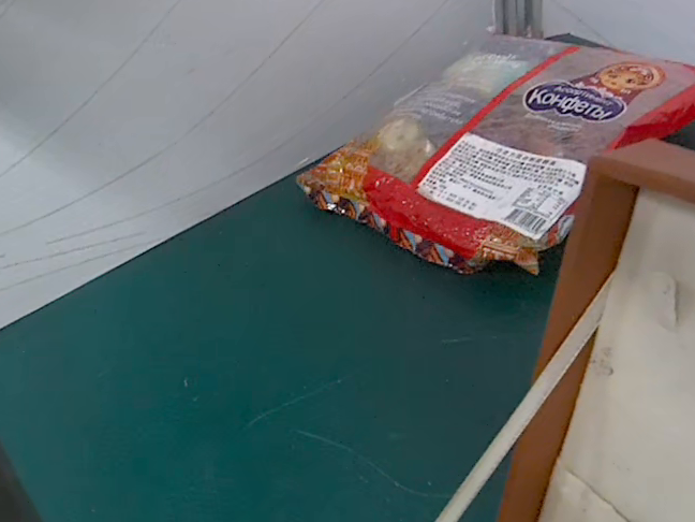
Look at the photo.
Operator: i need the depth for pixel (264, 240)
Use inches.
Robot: 25.4 in
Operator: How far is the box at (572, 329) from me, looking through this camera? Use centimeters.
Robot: 27.8 cm
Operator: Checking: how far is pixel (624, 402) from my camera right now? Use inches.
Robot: 11.1 in
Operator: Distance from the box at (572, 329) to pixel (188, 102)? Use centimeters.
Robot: 45.8 cm
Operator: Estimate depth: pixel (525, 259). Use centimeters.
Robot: 55.7 cm
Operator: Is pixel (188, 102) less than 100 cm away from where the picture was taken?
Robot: yes
